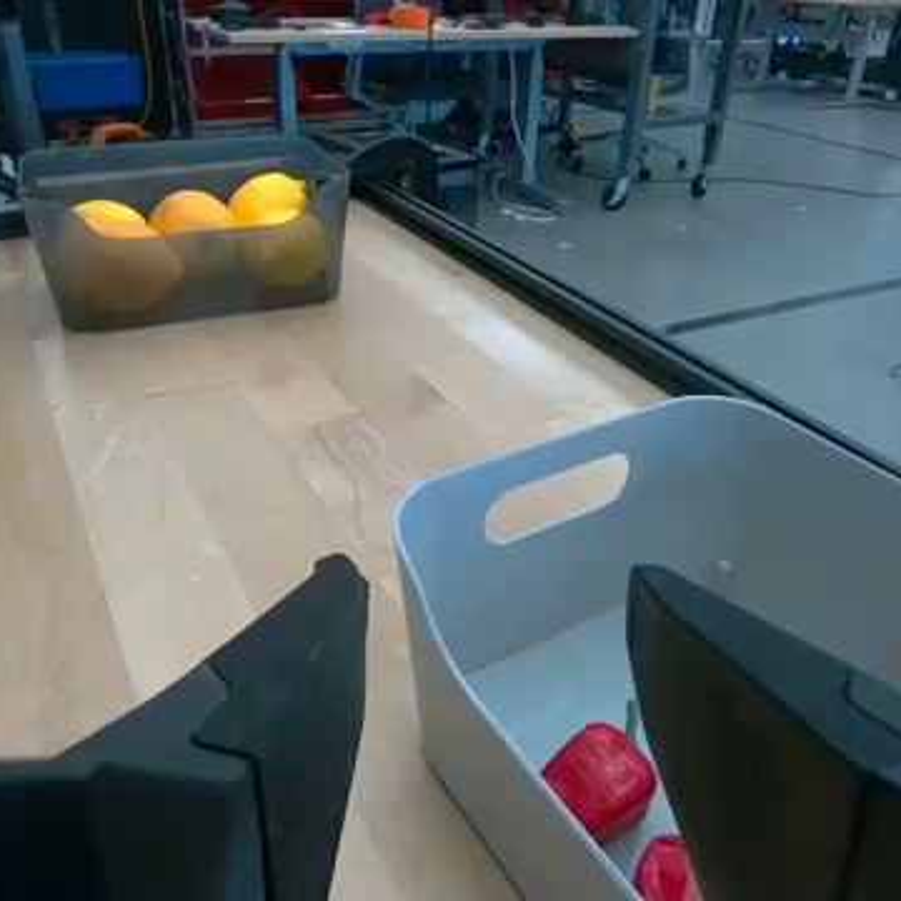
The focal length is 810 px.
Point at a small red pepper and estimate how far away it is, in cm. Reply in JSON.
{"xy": [601, 777], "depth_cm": 20.9}
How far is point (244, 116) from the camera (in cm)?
361.1
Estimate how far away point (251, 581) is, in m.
0.310
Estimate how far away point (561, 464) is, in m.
0.247
